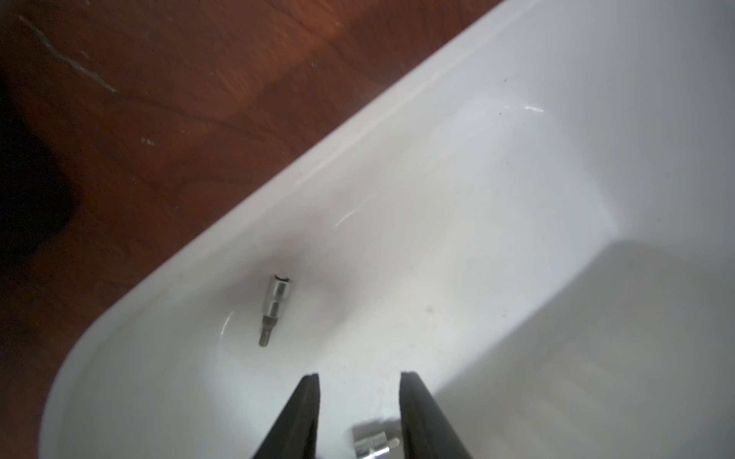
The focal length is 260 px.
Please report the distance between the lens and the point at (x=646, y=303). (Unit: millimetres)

124 millimetres from the camera.

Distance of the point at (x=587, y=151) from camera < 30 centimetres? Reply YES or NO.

YES

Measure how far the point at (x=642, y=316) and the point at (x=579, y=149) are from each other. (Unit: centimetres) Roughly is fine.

Roughly 8 centimetres.

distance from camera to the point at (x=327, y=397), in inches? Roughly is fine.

Close to 5 inches.

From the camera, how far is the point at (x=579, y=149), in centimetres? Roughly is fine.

It's roughly 14 centimetres from the lens.

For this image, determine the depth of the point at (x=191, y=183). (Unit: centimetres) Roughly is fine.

Roughly 13 centimetres.

